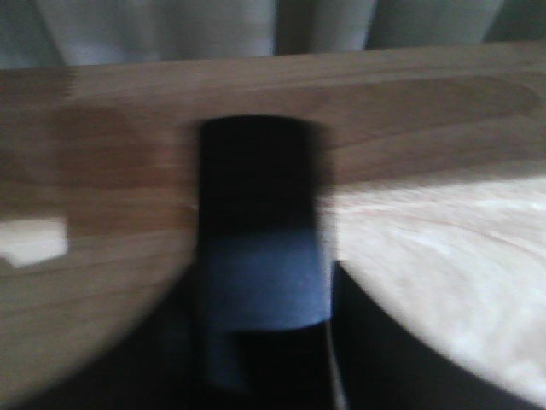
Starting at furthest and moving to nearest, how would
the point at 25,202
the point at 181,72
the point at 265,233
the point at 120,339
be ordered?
the point at 181,72 > the point at 25,202 > the point at 265,233 > the point at 120,339

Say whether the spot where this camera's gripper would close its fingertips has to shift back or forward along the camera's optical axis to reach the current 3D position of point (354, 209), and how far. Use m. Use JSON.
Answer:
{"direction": "forward", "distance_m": 0.074}

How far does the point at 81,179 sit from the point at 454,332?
16.9 cm

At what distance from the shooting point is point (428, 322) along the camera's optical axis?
0.158m

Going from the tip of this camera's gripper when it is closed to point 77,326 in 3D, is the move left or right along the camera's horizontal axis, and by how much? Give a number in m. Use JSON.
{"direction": "left", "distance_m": 0.072}

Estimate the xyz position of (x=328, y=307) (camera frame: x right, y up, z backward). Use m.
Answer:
(0.015, -0.028, -0.099)

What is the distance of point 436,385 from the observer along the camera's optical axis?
0.235 ft

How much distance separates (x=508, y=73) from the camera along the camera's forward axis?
9.22 inches

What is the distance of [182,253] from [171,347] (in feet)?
0.248

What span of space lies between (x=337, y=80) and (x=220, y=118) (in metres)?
0.119

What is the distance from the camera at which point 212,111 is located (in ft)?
0.695

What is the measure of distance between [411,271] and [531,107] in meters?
0.121

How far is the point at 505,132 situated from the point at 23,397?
23.9 cm

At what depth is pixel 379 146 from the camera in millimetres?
212

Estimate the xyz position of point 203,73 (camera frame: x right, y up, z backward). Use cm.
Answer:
(-3.2, 5.9, -22.0)

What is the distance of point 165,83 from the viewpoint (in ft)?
0.696

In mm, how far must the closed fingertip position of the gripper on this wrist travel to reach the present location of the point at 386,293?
63

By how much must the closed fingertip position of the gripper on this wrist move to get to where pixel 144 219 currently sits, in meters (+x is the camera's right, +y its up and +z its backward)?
(-0.052, 0.016, -0.063)

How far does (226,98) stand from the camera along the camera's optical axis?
0.682 ft

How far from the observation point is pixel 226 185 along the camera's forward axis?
0.366 ft

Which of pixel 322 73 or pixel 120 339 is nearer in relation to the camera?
pixel 120 339

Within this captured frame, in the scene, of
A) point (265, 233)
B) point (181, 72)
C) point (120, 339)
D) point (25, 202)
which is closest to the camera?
point (120, 339)

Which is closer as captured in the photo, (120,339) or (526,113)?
(120,339)

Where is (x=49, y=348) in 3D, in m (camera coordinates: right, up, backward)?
(-0.082, -0.061, -0.160)

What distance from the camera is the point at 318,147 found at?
0.210 meters

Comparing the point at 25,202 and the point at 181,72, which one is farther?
the point at 181,72

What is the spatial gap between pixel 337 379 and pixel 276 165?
0.055 m
